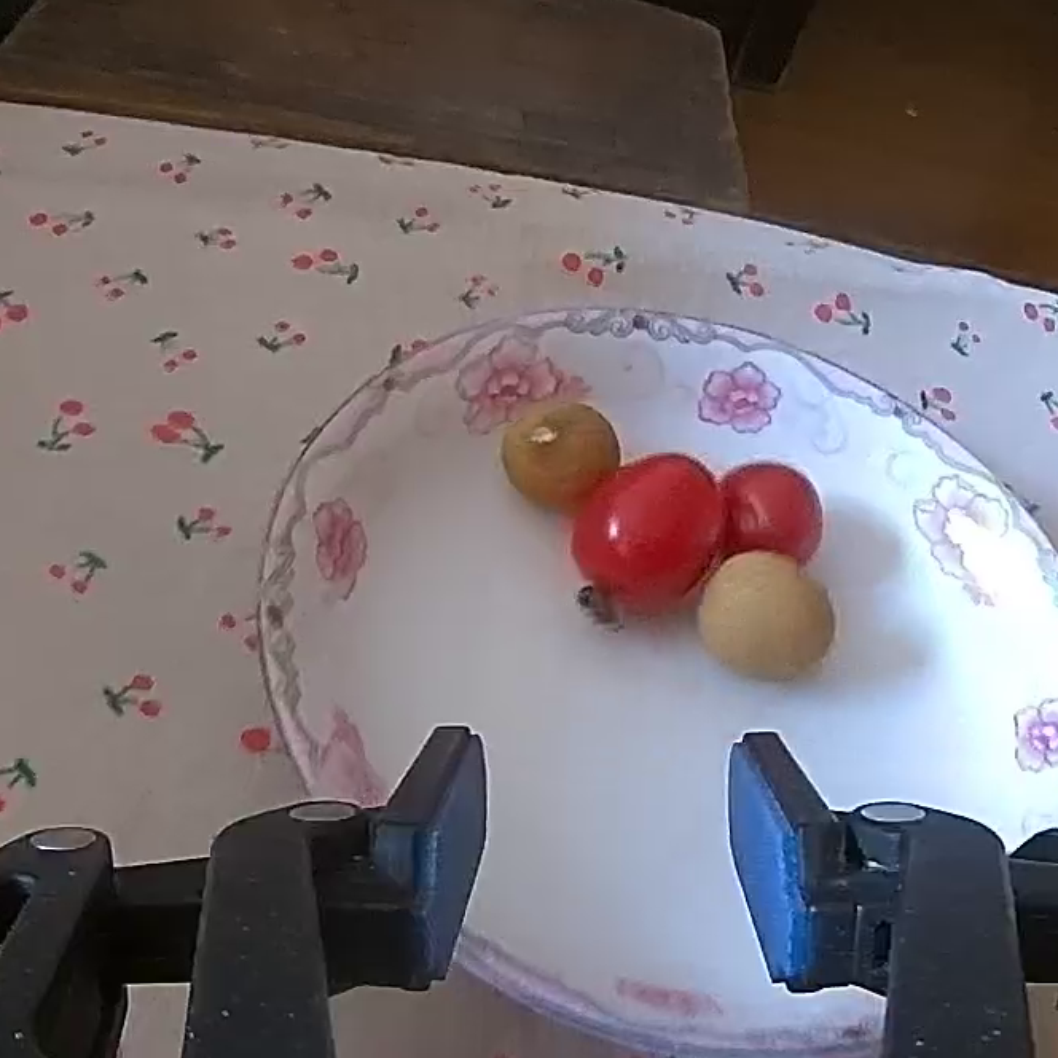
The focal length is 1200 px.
Interpolating halfway from the pale longan at [765, 612] toward the darker longan at [558, 453], is the new point to the right or left of where you started?
[A] right
[B] left
Answer:
[B] left
If the arm must grab whichever item is horizontally nearer the left edge of the image, which does it take, the darker longan at [558, 453] or the pale longan at [765, 612]?
[A] the darker longan
[B] the pale longan
Answer:
[A] the darker longan
If a marble started at the small tomato at [770, 510] and rolled straight toward the left edge of the photo, would it cross the photo's centre line?
[A] yes
[B] no
Answer:
[A] yes
For the small tomato at [770, 510] to be kept by the crop, which half of the frame should be trimmed off, left or right?
[A] right
[B] left
Answer:
[B] left
